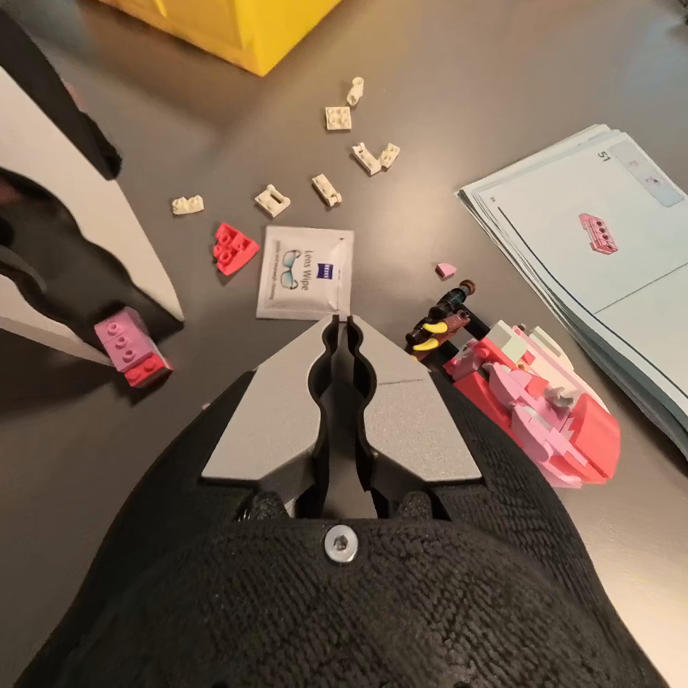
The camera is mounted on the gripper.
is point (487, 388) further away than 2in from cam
Yep
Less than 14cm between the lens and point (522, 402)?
Yep
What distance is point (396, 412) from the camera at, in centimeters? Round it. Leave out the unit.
8
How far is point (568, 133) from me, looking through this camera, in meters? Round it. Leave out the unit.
0.20
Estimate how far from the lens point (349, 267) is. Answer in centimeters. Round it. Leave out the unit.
16
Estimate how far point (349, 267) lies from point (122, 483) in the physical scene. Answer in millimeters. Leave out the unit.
152
